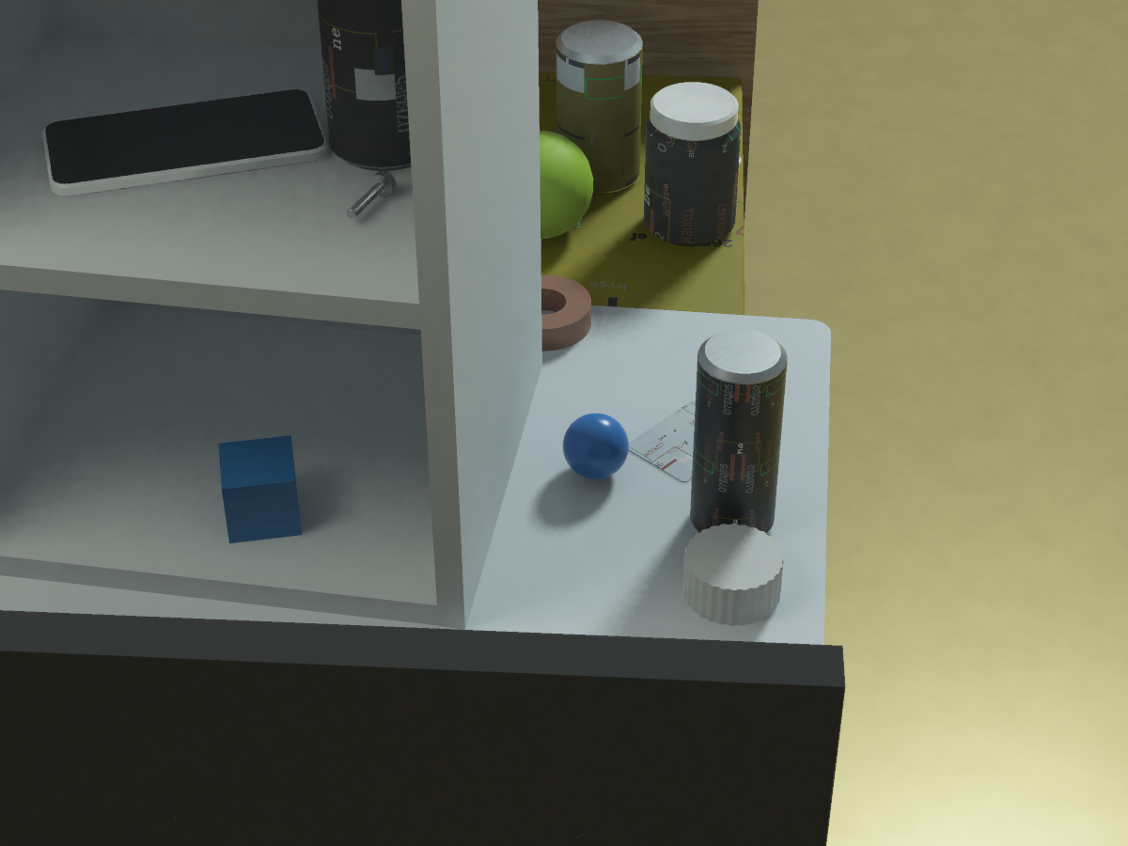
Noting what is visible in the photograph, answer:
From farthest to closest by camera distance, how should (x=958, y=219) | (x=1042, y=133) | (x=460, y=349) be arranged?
(x=1042, y=133), (x=958, y=219), (x=460, y=349)

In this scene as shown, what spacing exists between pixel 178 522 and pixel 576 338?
1.069 ft

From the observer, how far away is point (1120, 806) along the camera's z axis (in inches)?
87.03

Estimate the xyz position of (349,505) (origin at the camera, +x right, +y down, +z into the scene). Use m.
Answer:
(-0.135, 0.052, 1.250)

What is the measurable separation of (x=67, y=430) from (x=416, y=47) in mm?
479

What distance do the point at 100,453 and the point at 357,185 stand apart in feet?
0.936

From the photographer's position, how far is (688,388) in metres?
1.370

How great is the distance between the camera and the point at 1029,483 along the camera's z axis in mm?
2648

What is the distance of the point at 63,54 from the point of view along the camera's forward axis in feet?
4.135

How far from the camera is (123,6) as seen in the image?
4.162ft

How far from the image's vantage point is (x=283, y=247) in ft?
3.563

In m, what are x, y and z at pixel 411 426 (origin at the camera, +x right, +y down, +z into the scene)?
(-0.101, 0.002, 1.312)

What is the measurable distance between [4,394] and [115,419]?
8.3cm

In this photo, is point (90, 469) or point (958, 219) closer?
point (90, 469)

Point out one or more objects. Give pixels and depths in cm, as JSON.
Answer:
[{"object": "cap", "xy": [732, 574], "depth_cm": 118.0}, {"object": "ball", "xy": [595, 446], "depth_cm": 126.6}]

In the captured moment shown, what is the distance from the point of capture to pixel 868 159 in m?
3.303

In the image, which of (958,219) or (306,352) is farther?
(958,219)

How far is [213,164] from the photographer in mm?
1140
